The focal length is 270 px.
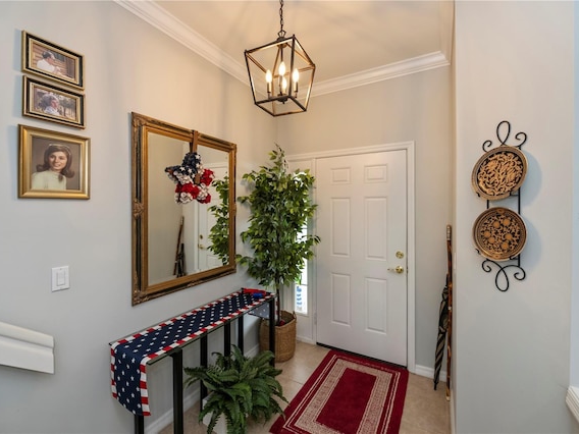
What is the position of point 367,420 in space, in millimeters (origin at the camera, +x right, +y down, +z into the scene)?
(543, 1414, 1892)

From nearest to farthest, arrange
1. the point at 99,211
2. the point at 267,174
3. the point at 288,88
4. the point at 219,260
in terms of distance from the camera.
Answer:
1. the point at 288,88
2. the point at 99,211
3. the point at 219,260
4. the point at 267,174

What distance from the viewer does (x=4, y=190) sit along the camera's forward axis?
1.17 metres

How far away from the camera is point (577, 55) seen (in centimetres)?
126

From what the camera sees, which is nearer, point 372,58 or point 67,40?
point 67,40

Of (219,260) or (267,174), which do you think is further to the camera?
(267,174)

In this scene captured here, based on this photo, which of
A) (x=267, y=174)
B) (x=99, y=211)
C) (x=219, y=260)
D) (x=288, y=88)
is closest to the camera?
(x=288, y=88)

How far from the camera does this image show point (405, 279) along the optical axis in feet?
8.22

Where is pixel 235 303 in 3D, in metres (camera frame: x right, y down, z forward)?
(-0.43, 0.70, 2.20)

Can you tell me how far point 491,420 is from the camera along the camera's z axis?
1.43 m

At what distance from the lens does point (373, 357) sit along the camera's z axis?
2.65 m

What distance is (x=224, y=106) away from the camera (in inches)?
92.3

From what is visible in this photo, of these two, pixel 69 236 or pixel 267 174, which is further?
pixel 267 174

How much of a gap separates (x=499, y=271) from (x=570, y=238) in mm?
314

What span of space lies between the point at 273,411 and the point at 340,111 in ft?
8.57

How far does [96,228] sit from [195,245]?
681 mm

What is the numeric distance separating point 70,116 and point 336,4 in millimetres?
1690

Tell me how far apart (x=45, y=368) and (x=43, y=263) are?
47 centimetres

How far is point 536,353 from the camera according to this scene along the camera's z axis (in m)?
1.33

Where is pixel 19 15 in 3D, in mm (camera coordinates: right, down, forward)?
(-1207, -902, 1211)

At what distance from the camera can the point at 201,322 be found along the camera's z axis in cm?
181

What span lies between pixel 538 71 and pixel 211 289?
242 centimetres

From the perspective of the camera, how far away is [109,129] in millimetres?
1540
